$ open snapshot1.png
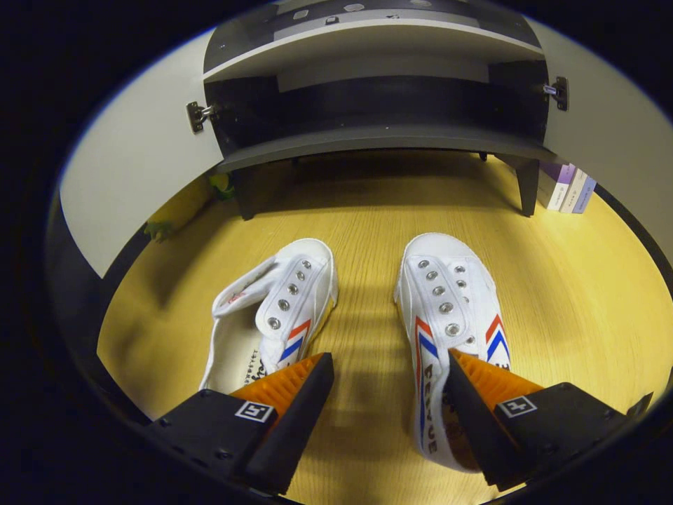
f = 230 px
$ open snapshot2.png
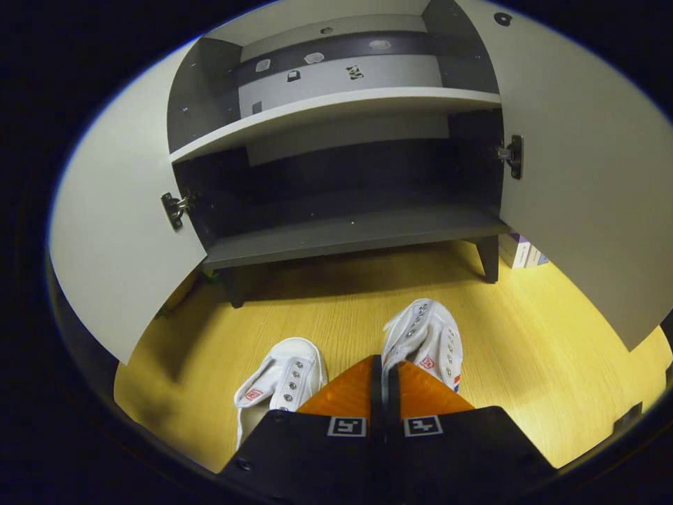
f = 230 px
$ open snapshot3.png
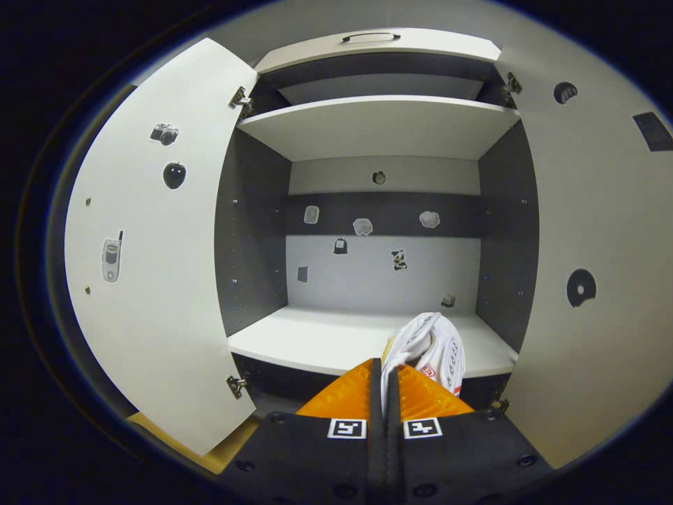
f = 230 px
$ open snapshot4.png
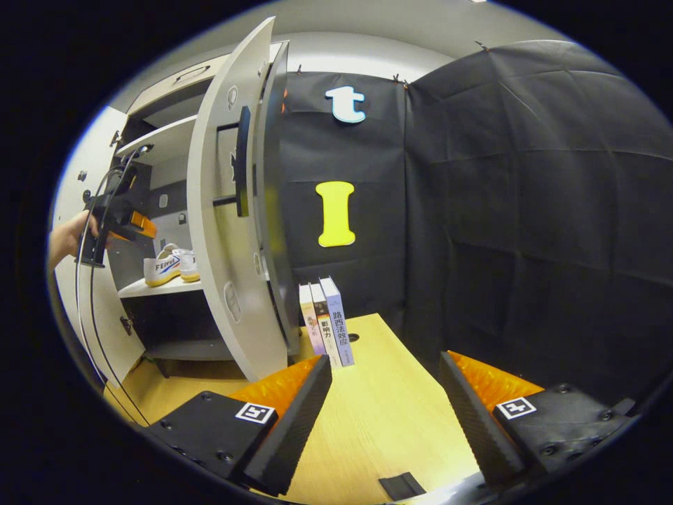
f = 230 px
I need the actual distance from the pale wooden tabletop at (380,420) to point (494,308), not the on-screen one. approximately 54cm
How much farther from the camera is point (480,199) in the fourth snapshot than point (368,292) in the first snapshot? 37cm
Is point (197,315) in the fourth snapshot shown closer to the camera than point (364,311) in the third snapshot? no
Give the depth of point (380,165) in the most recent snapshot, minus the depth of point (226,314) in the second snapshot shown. 55cm
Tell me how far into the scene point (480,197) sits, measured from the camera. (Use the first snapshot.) approximately 30cm
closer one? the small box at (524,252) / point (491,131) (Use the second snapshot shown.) point (491,131)
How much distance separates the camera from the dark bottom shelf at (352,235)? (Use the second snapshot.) approximately 29cm
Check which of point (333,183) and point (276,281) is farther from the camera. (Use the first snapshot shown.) point (333,183)
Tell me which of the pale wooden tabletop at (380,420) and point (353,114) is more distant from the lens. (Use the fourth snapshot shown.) point (353,114)
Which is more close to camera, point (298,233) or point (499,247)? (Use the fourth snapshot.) point (499,247)
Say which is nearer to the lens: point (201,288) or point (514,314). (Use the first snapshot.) point (514,314)
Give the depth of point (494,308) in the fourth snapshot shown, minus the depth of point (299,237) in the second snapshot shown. 25cm
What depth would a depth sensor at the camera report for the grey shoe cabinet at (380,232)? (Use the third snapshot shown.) approximately 49cm
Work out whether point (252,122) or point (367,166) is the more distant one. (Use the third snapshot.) point (367,166)
